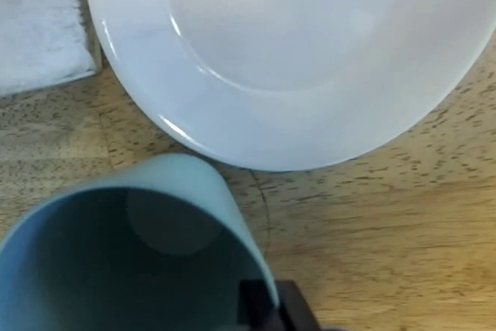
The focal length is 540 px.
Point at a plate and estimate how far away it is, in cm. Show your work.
Location: (286, 59)
Endpoints: (116, 74), (466, 74)
Size in the image = 466 - 116 = 350 px
Actual size ≈ 14.3 cm
Distance = focal length × actual size / size in the image = 540 × 14.3 / 350 = 22.1 cm
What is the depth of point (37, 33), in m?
0.192
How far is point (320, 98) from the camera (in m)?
0.237
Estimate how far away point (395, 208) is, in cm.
25.9
